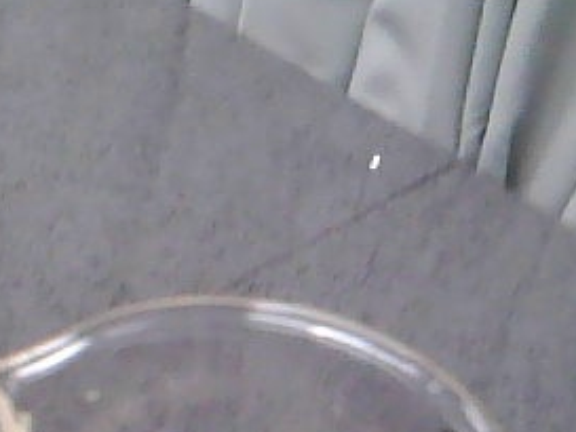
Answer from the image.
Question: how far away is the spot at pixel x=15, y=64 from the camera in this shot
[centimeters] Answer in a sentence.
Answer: The distance from the camera to the spot at pixel x=15, y=64 is 52.9 cm.

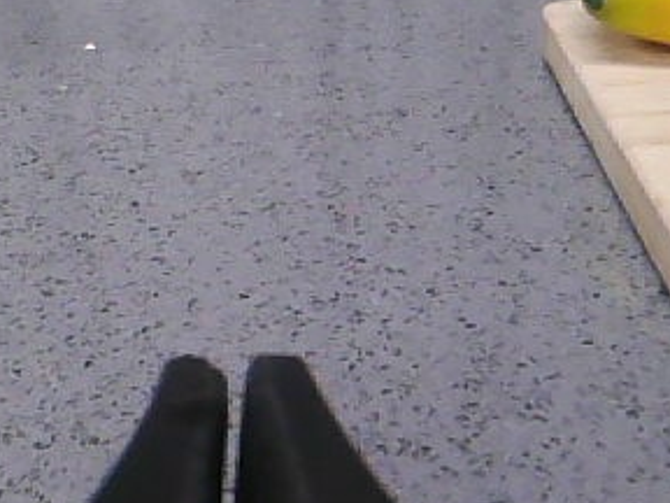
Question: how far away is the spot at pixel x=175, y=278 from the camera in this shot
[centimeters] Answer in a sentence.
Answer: The distance from the camera to the spot at pixel x=175, y=278 is 31.0 cm.

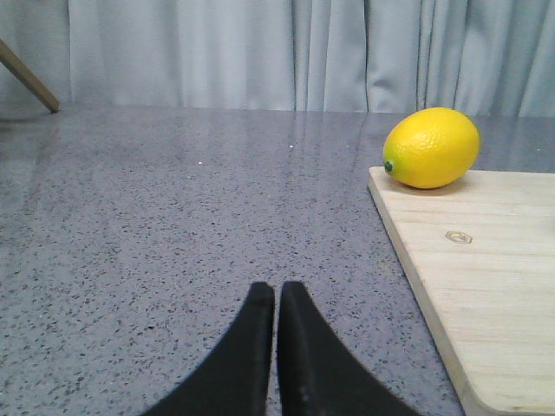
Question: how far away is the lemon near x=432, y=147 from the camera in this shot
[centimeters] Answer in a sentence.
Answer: The distance from the camera to the lemon near x=432, y=147 is 34.4 cm.

